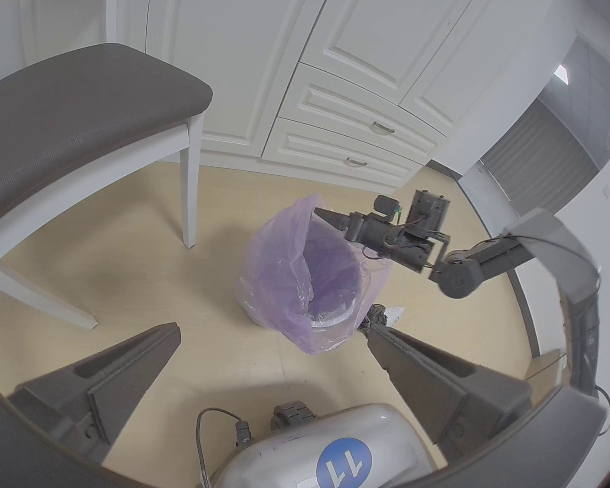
Tell me the distance from the viewpoint to the spot at pixel (221, 360). A rough figure will do. Reply in plain English.
It's 44 cm away.
what's the real distance the spot at pixel (221, 360) to the spot at pixel (392, 187)
A rough figure will do. Reply in plain English.
Somewhere around 110 cm.
Depth-wise, the spot at pixel (154, 149) or the spot at pixel (326, 114): which comes first? Reply in plain English.
The spot at pixel (154, 149) is in front.
does the spot at pixel (306, 382) exceed 30 cm in distance from the camera
yes
How far away does the spot at pixel (264, 129) sit from the point where this was shot? A rough figure will do. Reply in plain English.
Somewhere near 61 cm.
